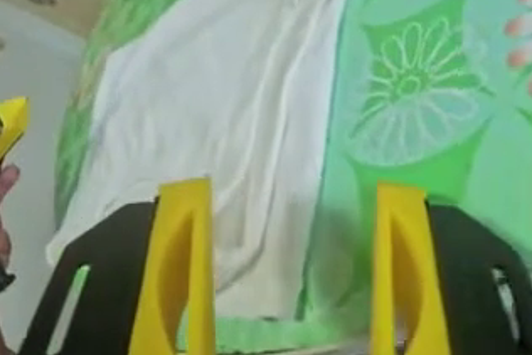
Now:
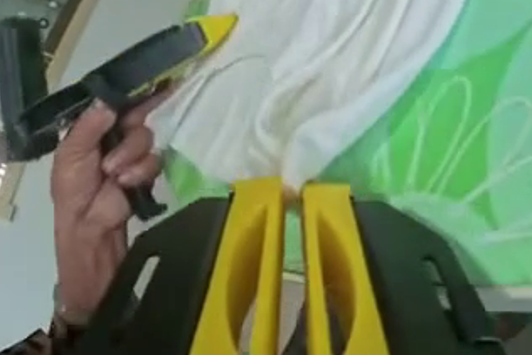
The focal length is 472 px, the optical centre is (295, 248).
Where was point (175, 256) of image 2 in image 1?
moved
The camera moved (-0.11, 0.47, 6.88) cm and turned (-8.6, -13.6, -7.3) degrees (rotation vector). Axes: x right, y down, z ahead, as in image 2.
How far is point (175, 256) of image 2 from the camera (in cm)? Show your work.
Match in image 1: it moved, so can't triangulate
Depth by eye ≈ 9.7 cm
